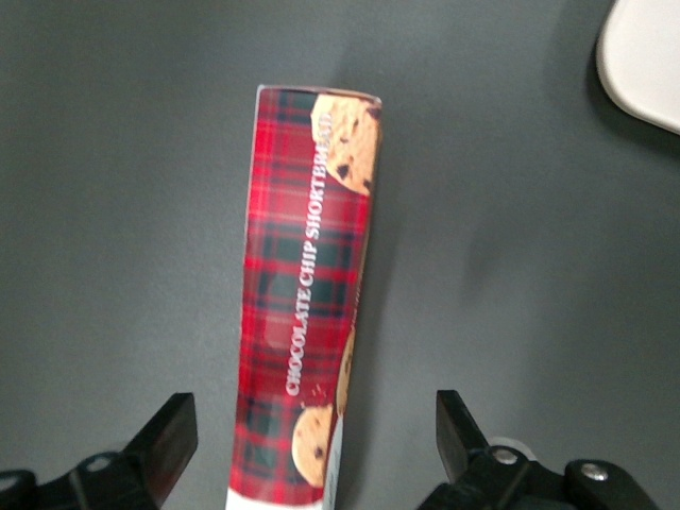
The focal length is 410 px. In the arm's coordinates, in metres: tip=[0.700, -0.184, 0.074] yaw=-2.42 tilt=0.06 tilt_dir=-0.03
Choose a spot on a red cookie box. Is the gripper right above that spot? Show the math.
Red cookie box: at (306, 299)
Spot straight below the gripper: (312, 392)
Offset right in the image ≈ 0.001 m
Offset up in the image ≈ 0.042 m
Image right, in the arm's axes = (cos(yaw), sin(yaw)) = (cos(-2.42), sin(-2.42)) = (-0.751, -0.661)
Image up, in the arm's axes = (-sin(yaw), cos(yaw)) = (0.661, -0.751)
Move = offset right × image right + offset up × image up = 0.001 × (-0.751, -0.661) + 0.042 × (0.661, -0.751) = (0.027, -0.032) m
New position = tip + move = (0.700, -0.184) + (0.027, -0.032) = (0.727, -0.216) m
Distance to move = √(0.027² + (-0.032)²) = 0.042 m
Lined up (within 0.02 m)? 0.042 ≥ 0.02, so no
